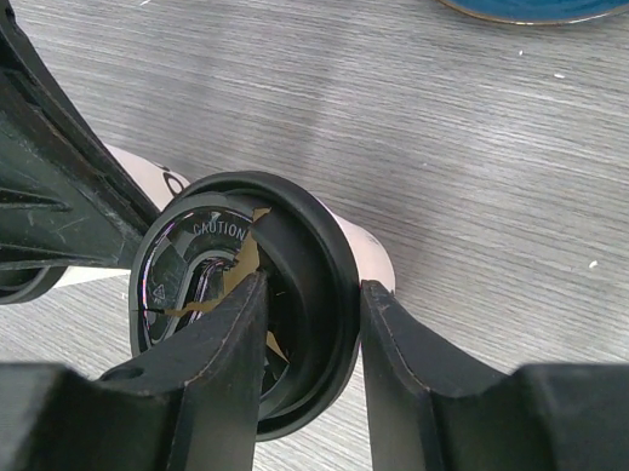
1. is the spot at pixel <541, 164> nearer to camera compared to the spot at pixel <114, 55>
Yes.
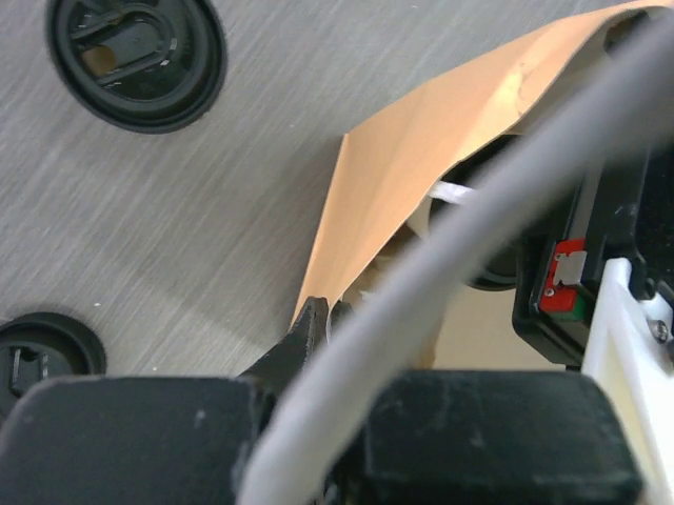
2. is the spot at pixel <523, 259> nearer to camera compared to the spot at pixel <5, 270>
Yes.
